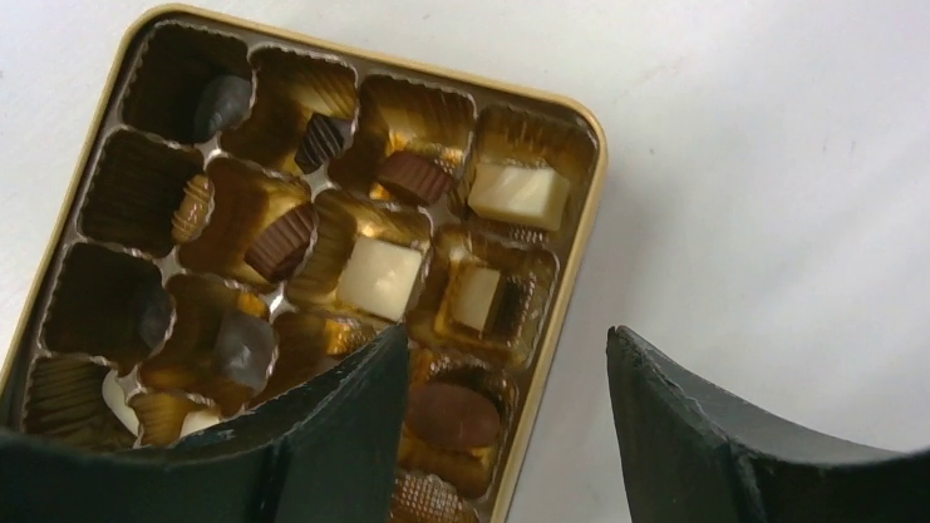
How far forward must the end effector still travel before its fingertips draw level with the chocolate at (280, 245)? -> 5.5 cm in the pointing direction.
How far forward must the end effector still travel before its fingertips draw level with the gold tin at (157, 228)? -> 6.9 cm in the pointing direction.
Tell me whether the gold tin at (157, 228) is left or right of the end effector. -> Looks like left.
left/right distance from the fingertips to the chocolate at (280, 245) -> Approximately 8.5 cm left.
